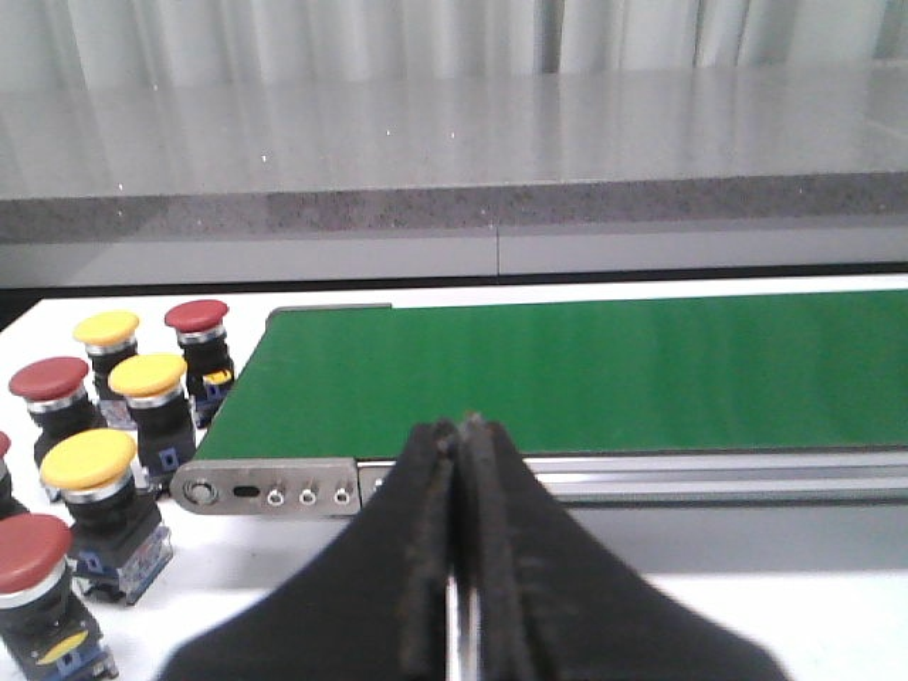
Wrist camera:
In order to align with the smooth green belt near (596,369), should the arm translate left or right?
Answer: Right.
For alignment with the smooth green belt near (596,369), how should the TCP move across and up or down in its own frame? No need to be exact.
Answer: 0.08 m right, 0.09 m down.
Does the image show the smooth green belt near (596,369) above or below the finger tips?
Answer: Above.
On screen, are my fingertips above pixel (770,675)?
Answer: Yes.
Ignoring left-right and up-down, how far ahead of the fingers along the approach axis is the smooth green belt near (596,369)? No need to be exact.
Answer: 0.24 m.
